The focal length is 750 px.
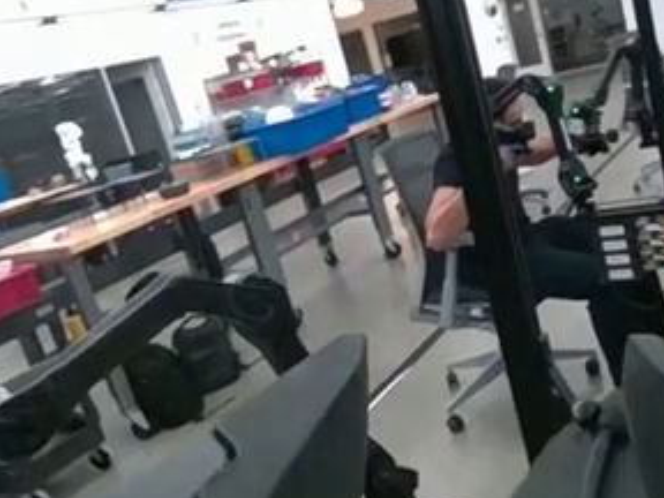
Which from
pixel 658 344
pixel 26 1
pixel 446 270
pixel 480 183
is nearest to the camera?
pixel 658 344

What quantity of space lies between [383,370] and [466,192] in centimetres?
294.2

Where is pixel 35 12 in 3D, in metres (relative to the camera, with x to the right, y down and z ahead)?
(-1.981, -1.608, 5.366)

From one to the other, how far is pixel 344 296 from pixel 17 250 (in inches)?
74.71

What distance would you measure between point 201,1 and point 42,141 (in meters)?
1.488

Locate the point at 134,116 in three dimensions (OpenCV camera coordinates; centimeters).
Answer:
(-139.5, -96.2, 564.2)

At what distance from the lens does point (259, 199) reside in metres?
4.478

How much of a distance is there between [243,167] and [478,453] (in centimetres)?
242.4

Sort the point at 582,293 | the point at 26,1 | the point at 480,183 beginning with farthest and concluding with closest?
the point at 26,1 → the point at 582,293 → the point at 480,183

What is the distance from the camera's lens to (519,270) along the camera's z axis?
695 mm

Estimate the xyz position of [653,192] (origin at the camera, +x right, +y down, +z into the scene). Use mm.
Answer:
(922, -162, 2040)

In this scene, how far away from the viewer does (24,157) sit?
540.3 cm

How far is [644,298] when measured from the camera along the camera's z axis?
6.899ft

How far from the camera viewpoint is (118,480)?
3.218 m

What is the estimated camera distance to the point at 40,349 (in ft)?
12.412

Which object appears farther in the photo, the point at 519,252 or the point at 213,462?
the point at 519,252

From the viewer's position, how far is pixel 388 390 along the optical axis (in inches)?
132.94

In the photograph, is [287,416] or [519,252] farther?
[519,252]

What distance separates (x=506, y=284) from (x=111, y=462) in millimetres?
3192

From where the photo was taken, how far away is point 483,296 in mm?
2729

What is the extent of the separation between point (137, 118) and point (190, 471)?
5815mm

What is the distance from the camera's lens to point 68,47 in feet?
18.043
